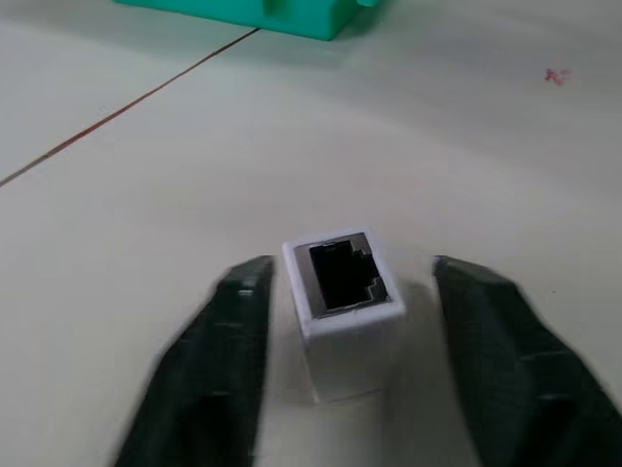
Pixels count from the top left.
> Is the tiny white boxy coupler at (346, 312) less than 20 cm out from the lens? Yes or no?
yes
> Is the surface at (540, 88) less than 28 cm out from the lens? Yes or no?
yes
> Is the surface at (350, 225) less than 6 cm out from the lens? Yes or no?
no
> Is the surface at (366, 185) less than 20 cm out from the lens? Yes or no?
yes
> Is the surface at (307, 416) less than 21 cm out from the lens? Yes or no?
yes
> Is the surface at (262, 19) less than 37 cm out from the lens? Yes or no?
yes
